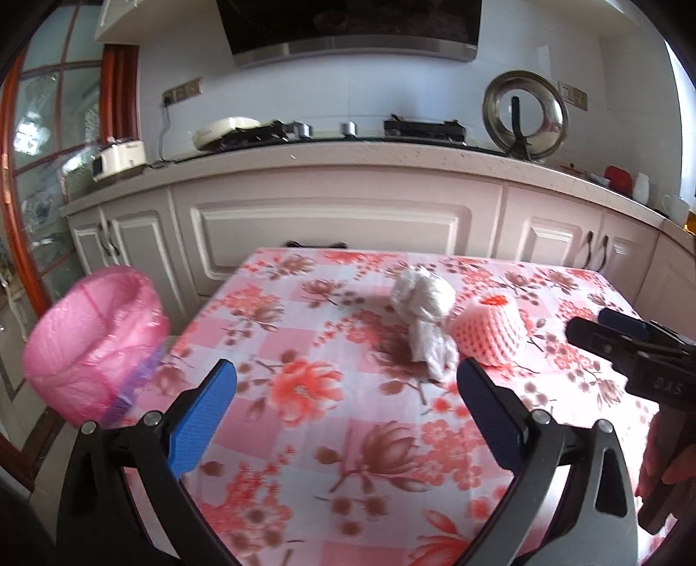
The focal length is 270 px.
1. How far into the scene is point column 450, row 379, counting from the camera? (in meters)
The depth is 0.247 m.
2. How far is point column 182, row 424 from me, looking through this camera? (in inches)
The depth is 2.5 in.
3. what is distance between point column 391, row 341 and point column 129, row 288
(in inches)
It comes to 15.2 in.
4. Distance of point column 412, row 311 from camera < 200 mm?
no
